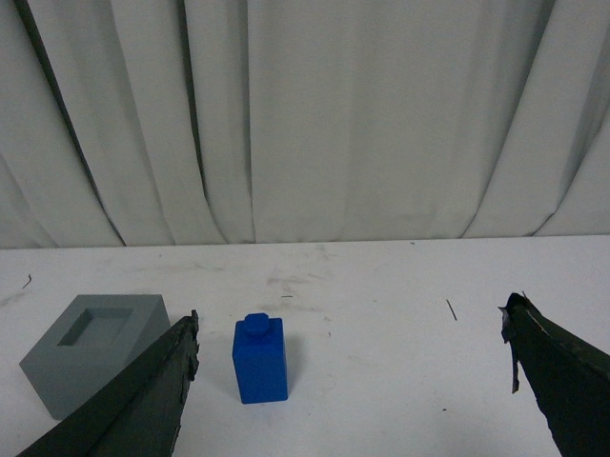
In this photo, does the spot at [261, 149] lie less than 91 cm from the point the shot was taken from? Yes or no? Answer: Yes.
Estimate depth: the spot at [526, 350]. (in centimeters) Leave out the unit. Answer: 9.2
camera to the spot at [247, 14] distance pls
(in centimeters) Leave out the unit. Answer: 42.0
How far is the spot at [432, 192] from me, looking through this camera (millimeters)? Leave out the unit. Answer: 558
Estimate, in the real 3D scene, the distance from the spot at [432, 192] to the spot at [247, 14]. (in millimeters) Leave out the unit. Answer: 341
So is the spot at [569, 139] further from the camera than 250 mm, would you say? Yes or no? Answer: Yes.
